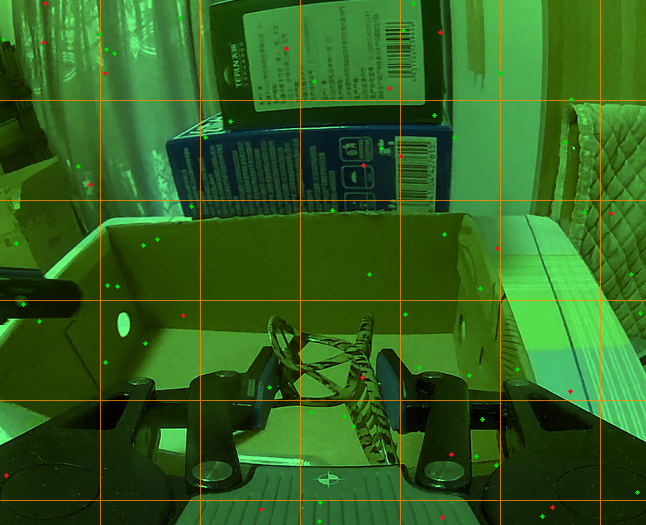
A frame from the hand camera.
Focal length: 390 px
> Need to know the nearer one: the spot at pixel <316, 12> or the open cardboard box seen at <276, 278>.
The spot at pixel <316, 12>, I think.
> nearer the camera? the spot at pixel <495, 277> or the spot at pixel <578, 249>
Pretty sure it's the spot at pixel <495, 277>.
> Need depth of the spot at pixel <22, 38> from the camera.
Estimated at 1.246 m.
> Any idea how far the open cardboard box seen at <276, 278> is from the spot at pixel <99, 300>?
Just about 0.171 m.
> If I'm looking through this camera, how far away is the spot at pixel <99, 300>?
I'd estimate 0.326 m.
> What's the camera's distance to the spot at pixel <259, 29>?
0.294 m or so.
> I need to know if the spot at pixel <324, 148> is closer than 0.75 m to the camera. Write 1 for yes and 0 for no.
1
